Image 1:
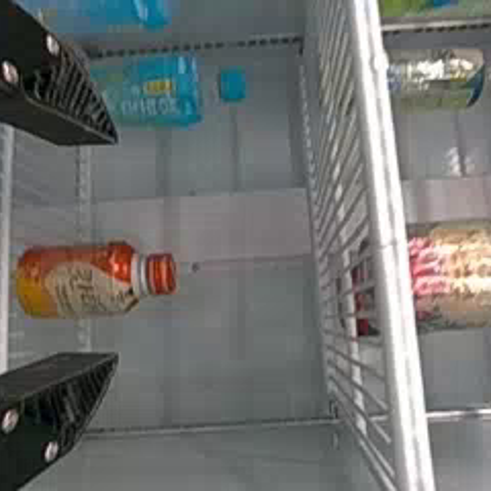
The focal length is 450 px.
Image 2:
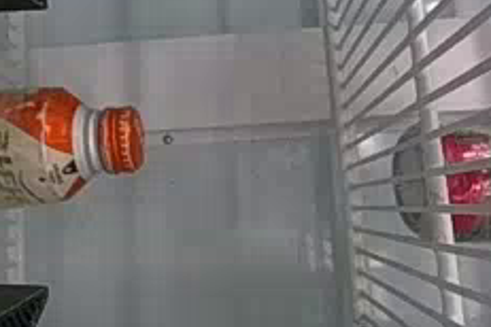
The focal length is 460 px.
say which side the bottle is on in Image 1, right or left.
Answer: left
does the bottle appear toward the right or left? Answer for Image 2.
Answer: left
